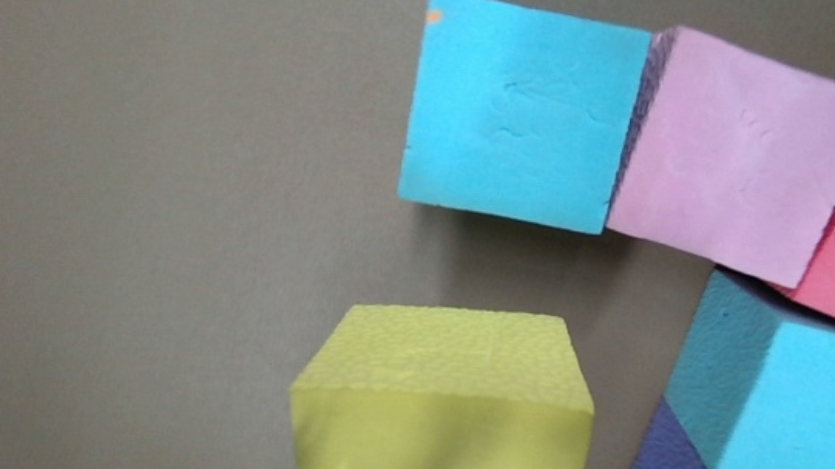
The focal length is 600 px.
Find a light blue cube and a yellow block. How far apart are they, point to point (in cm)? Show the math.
Light blue cube: pixel (523, 96), depth ≈ 16.1 cm
Yellow block: pixel (442, 420), depth ≈ 11.3 cm
Offset across the image ≈ 7.6 cm
Depth offset = 16.1 − 11.3 = 4.8 cm
Distance = √(offset across the image² + depth offset²) = √(7.6² + 4.8²) = 9.0 cm
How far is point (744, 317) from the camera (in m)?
0.204
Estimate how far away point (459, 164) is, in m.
0.166
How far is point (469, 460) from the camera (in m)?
0.115
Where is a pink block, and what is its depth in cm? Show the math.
Pixel: (744, 153)
Edge pixels: (706, 257), (771, 61)
Apparent size = √((771 − 706)² + (257 − 61)²) = 206 px
Real size ≈ 5.6 cm
Distance = focal length × real size ÷ apparent size = 600 × 5.6 ÷ 206 = 16.3 cm
